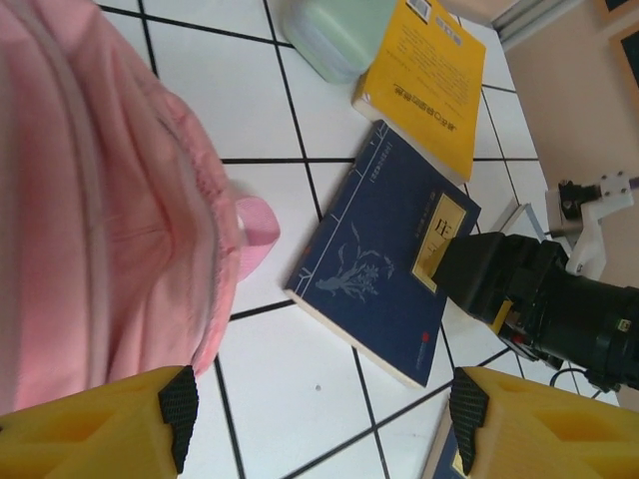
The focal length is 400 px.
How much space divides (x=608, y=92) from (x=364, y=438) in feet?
1.827

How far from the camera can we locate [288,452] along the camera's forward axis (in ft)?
0.774

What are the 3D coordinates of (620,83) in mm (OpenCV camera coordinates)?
(400, -210, 517)

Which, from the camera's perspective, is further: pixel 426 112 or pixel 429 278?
pixel 426 112

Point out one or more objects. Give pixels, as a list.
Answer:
- large soft pink backpack (100, 200)

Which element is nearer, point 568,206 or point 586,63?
point 568,206

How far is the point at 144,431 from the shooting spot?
2.67 inches

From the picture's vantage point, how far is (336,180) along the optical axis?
1.028ft

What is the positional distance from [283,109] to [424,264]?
0.170m

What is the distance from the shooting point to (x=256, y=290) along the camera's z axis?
250 millimetres

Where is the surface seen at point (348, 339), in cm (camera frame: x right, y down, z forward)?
(2.2, 6.9, 27.7)

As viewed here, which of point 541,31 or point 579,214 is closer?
point 579,214

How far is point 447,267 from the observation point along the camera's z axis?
0.297m

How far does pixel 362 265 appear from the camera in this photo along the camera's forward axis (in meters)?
0.293

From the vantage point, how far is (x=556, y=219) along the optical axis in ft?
0.932

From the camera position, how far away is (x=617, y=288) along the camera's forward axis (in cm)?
23.7

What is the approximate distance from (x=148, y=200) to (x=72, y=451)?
0.125 metres

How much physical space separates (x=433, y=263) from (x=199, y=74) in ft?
0.770
